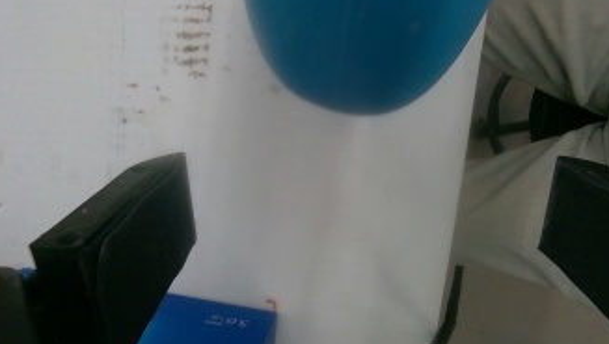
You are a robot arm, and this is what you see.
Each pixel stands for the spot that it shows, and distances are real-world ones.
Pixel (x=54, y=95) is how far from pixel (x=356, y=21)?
About 38.3 cm.

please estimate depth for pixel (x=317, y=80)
About 7.9 cm.

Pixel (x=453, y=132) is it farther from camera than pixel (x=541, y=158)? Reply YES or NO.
NO.

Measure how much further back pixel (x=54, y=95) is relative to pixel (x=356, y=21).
About 30.4 cm.

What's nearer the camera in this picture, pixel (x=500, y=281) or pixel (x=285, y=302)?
Pixel (x=285, y=302).

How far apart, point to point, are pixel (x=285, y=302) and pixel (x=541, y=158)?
About 34.1 cm.

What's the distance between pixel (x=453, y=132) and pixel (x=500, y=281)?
About 79.9 cm.

